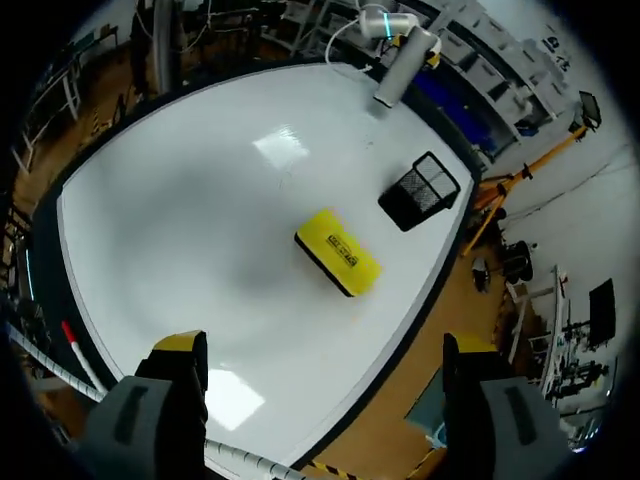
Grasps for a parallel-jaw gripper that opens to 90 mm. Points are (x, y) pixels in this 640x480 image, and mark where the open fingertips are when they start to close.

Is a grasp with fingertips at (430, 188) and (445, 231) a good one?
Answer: Yes

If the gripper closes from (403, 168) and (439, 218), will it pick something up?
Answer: Yes

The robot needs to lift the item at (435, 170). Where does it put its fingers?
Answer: [[409, 163], [445, 210]]

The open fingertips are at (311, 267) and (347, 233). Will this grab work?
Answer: Yes

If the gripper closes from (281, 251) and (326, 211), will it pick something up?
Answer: No

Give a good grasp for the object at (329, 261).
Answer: [[316, 284], [367, 246]]

